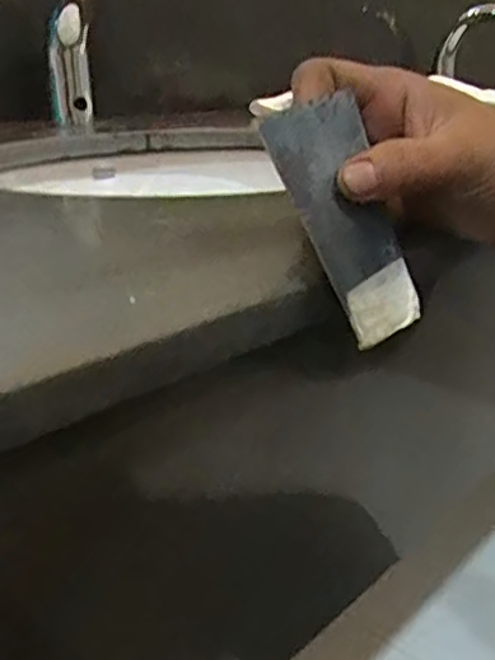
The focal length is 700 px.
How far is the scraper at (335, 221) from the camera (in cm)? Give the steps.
Opposite edges: (299, 105), (386, 340)
True span ≈ 10.3 cm
Apparent span = √((386 - 299)² + (340 - 105)²) = 251 px
Depth = focal length · true span / apparent span = 700 · 10.3 / 251 = 28.7 cm
